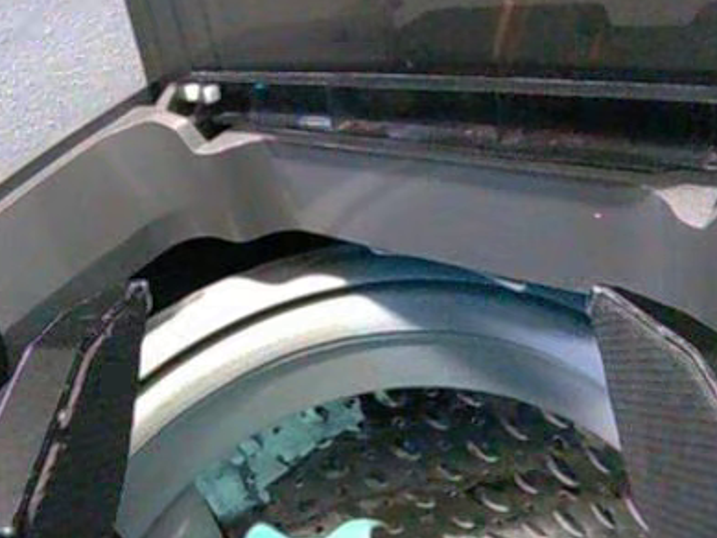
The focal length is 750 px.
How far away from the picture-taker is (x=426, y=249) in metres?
0.36

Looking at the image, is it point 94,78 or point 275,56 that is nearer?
point 275,56

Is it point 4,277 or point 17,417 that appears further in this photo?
point 4,277

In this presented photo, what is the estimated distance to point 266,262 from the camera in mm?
464

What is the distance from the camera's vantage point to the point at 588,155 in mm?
292

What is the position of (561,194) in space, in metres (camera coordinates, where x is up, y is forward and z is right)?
(0.029, 0.291, 0.077)

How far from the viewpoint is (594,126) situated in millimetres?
295

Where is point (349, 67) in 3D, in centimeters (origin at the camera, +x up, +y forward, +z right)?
(10.5, 38.1, -0.5)

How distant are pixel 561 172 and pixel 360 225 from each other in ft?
0.41

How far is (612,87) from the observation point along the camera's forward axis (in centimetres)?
27.9

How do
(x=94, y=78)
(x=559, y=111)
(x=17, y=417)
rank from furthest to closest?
(x=94, y=78) → (x=559, y=111) → (x=17, y=417)

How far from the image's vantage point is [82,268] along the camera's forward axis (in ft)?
1.46

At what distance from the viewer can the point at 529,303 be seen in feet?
1.28

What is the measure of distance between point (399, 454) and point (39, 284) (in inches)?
10.43

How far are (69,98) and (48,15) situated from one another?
72 mm

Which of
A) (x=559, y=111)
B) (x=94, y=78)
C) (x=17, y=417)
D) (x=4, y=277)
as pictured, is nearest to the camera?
(x=17, y=417)

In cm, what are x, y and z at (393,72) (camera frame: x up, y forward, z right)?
(9.5, 35.6, 1.7)

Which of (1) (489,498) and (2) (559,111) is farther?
(1) (489,498)

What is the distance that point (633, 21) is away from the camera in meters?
0.27

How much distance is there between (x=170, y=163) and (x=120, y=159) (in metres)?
0.03

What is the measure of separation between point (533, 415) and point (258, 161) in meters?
0.23

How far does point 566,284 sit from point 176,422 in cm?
26.7

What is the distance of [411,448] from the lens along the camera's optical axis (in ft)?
1.73
